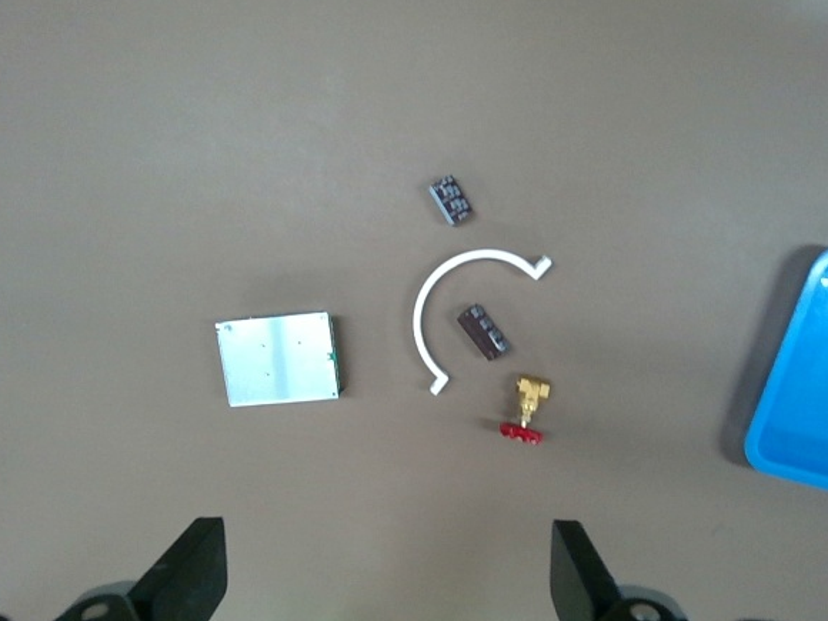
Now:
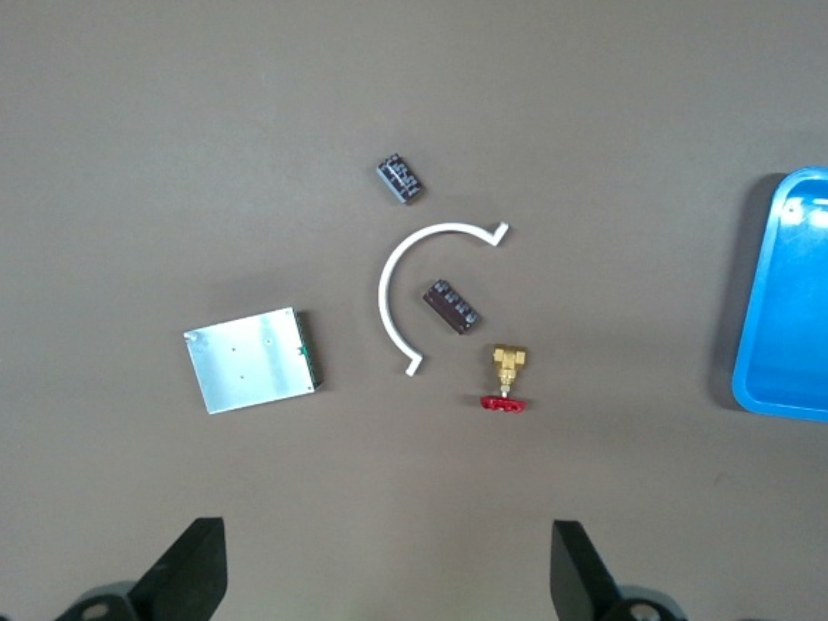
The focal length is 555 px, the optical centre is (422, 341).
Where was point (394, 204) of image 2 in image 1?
[442, 224]
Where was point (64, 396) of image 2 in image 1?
[84, 369]
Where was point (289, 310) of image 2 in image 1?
[323, 315]
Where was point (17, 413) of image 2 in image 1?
[34, 379]
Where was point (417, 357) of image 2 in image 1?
[443, 376]
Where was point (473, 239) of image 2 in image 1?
[514, 269]
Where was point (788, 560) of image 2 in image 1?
[772, 615]
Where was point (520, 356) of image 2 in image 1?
[544, 389]
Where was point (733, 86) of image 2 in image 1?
[788, 154]
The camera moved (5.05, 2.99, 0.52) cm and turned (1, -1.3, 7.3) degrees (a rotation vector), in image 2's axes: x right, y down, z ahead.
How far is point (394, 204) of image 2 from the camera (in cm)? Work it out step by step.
Same point in image 1: (442, 224)
Lens distortion: small
Corrected for the turn = (442, 224) rotated by (-1, 1.3, -7.3) degrees = (440, 232)
Shift in x = 440 - 394 = 46 px
Pixels from centre = 440 - 422 = 18 px
Depth = (focal length * move right - pixels from centre * move ahead) / shift = (555 * 5.05 - 18 * 0.52) / 46 = (2802.75 - 9.36) / 46 = 2793.39 / 46 = 60.7 cm
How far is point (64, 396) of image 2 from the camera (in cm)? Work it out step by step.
Same point in image 1: (84, 369)
Lens distortion: small
Corrected for the turn = (84, 369) rotated by (-1, 1.3, -7.3) degrees = (107, 420)
Shift in x = 107 - 64 = 43 px
Pixels from centre = 107 - 422 = -315 px
Depth = (focal length * move right - pixels from centre * move ahead) / shift = (555 * 5.05 - (-315) * 0.52) / 43 = (2802.75 - (-163.8)) / 43 = 2966.55 / 43 = 69.0 cm
